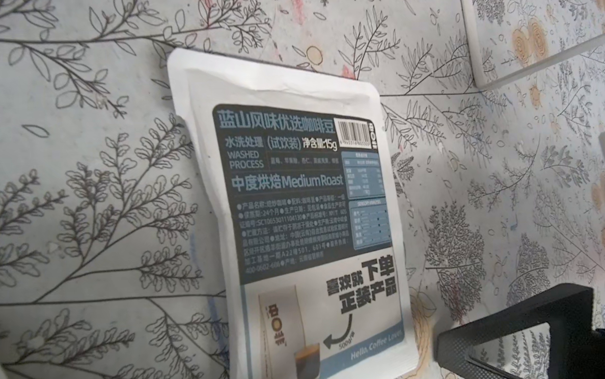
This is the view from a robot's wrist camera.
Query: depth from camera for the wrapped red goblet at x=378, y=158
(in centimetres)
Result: I can't answer that: there isn't a wrapped red goblet in the photo.
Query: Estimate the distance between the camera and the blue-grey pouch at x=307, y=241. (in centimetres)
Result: 12.3 cm
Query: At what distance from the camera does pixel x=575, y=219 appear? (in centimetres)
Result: 31.5 cm
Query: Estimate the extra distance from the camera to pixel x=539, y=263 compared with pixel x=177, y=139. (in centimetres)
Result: 14.5 cm
